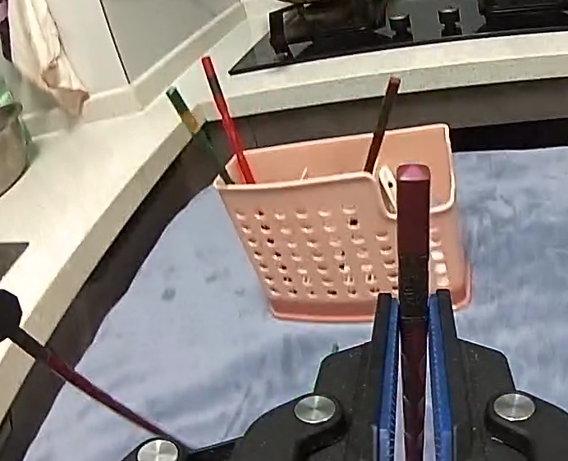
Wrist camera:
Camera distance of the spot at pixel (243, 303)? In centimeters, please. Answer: approximately 50.9 cm
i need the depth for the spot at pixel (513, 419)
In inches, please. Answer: approximately 2.7 in
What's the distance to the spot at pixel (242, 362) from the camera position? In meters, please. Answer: approximately 0.446 m
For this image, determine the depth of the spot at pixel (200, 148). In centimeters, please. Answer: approximately 90.6 cm
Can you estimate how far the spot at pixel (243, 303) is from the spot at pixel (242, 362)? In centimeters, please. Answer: approximately 7.7 cm
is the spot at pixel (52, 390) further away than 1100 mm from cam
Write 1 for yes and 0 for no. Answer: 0
